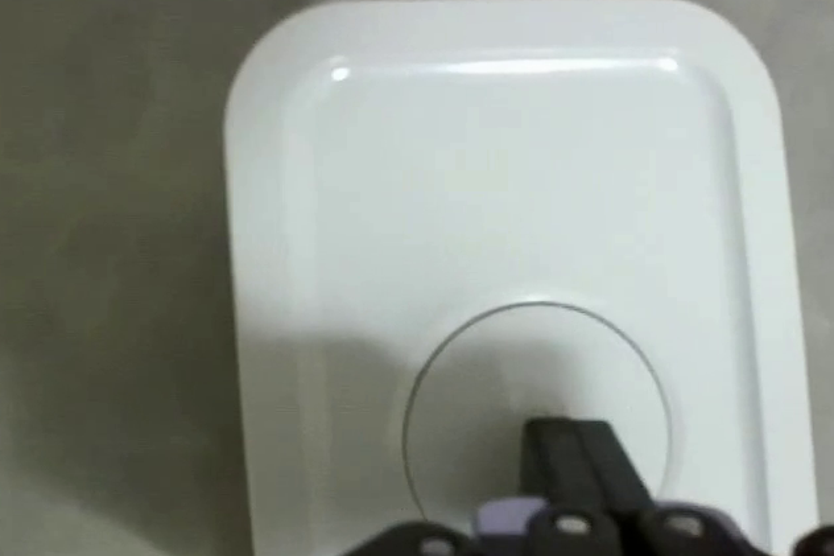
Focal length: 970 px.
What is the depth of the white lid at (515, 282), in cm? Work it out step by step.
Physical size ~ 10.4 cm
Opposite edges: (235, 305), (796, 260)
Apparent size = sqrt((796 - 235)**2 + (305 - 260)**2) = 563 px
Depth = focal length * physical size / apparent size = 970 * 10.4 / 563 = 17.9 cm
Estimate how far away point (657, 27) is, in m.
0.178
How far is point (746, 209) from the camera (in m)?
0.180
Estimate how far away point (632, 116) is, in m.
0.177
